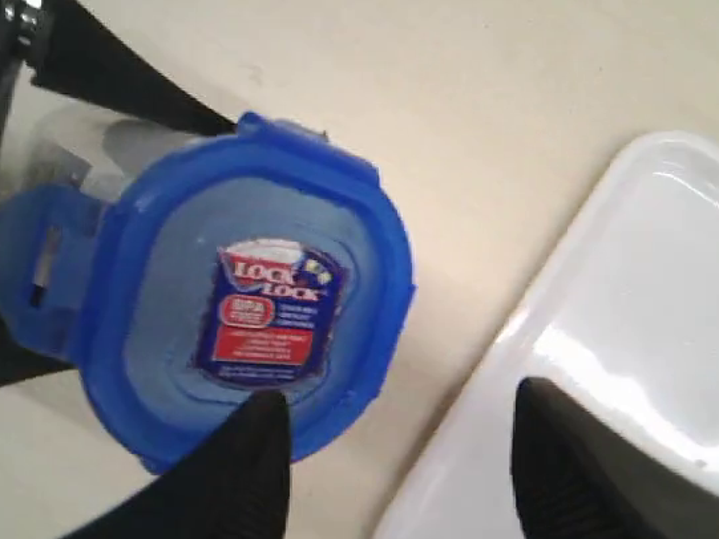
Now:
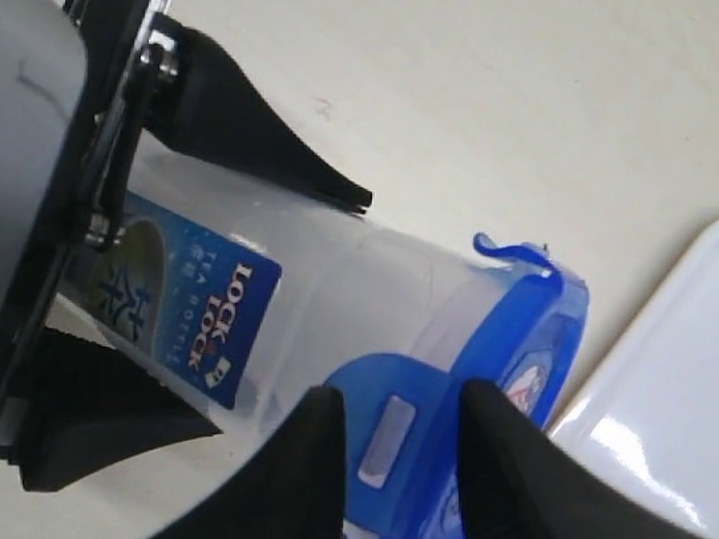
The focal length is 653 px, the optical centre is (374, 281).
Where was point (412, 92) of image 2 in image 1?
[333, 52]
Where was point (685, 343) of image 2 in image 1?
[613, 259]
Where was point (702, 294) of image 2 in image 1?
[626, 211]
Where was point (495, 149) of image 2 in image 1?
[412, 95]
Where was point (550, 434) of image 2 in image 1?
[487, 350]
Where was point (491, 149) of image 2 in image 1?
[409, 96]
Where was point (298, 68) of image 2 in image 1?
[231, 42]
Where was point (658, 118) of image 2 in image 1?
[566, 53]
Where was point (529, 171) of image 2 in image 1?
[447, 113]
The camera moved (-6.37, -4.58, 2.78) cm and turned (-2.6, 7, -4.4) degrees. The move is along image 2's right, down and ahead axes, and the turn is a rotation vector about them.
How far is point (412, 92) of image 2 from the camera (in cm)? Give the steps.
In image 1: (333, 52)
Lens distortion: small
Corrected for the turn = (333, 52) rotated by (2.6, -7, 4.4) degrees = (270, 9)
Parallax in x = 270 − 412 = -142 px
Pixels from centre = 270 − 374 = -104 px
Depth = (focal length × move right − pixels from centre × move ahead) ÷ parallax = (653 × (-6.37) − (-104) × 2.78) ÷ (-142) = (-4159.61 − (-289.12)) ÷ (-142) = -3870.49 ÷ (-142) = 27.3 cm
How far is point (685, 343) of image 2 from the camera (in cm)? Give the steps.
In image 1: (613, 259)
Lens distortion: small
Corrected for the turn = (613, 259) rotated by (2.6, -7, 4.4) degrees = (528, 245)
Parallax in x = 528 − 685 = -157 px
Pixels from centre = 528 − 374 = 154 px
Depth = (focal length × move right − pixels from centre × move ahead) ÷ parallax = (653 × (-6.37) − 154 × 2.78) ÷ (-157) = (-4159.61 − 428.12) ÷ (-157) = -4587.73 ÷ (-157) = 29.2 cm
